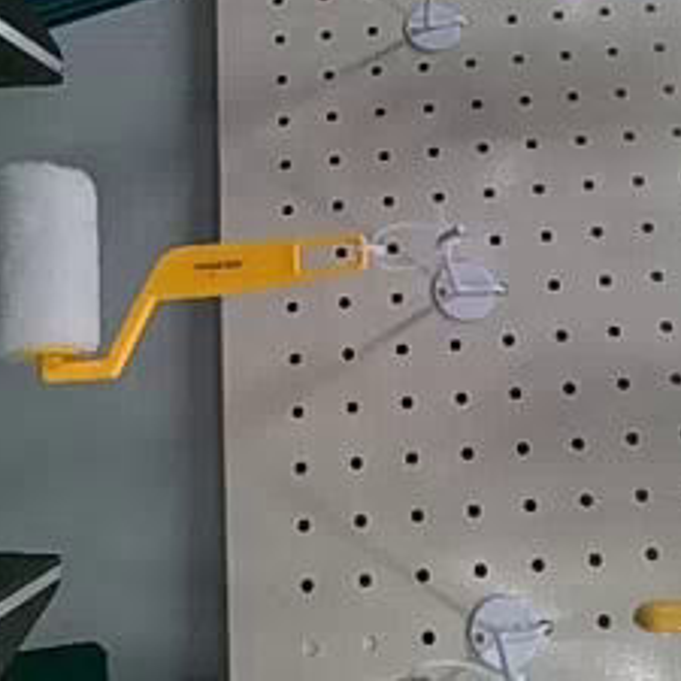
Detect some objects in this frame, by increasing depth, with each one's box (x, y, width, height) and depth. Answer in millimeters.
- white pegboard hook: [466, 593, 88, 88]; 319 mm
- white pegboard hook: [369, 209, 139, 115]; 362 mm

